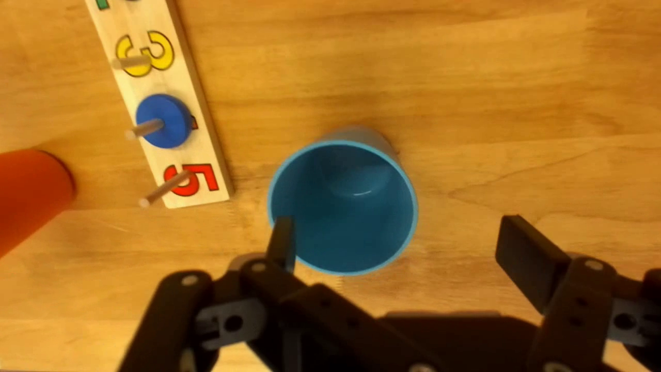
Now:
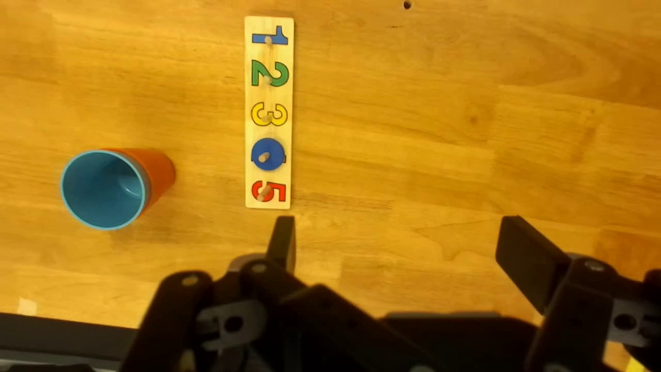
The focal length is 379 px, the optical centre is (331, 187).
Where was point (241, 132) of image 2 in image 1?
[120, 95]
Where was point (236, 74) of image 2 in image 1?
[79, 1]
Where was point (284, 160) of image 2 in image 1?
[194, 125]
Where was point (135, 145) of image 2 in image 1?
[2, 149]
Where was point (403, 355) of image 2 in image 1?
on the gripper
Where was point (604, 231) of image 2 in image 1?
out of view
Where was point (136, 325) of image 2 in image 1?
[106, 371]
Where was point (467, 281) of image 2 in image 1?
hidden
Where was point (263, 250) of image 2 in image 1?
[220, 262]
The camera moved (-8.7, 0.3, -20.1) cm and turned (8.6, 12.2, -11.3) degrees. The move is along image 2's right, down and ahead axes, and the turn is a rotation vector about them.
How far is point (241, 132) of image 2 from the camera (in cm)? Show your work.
Match in image 1: (120, 95)
Lens distortion: small
Corrected for the turn = (120, 95) rotated by (-8.6, -12.2, 11.3) degrees = (30, 92)
Parallax in x = 30 - 241 = -211 px
Pixels from centre = 30 - 331 = -301 px
Depth = (focal length × move right - pixels from centre × move ahead) / parallax = (379 × (-8.7) - (-301) × (-20.1)) / (-211) = (-3297.3 - 6050.1) / (-211) = -9347.4 / (-211) = 44.3 cm
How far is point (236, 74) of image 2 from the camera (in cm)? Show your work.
Match in image 1: (79, 1)
Lens distortion: small
Corrected for the turn = (79, 1) rotated by (-8.6, -12.2, 11.3) degrees = (12, -14)
Parallax in x = 12 - 236 = -224 px
Pixels from centre = 12 - 331 = -319 px
Depth = (focal length × move right - pixels from centre × move ahead) / parallax = (379 × (-8.7) - (-319) × (-20.1)) / (-224) = (-3297.3 - 6411.9) / (-224) = -9709.2 / (-224) = 43.3 cm
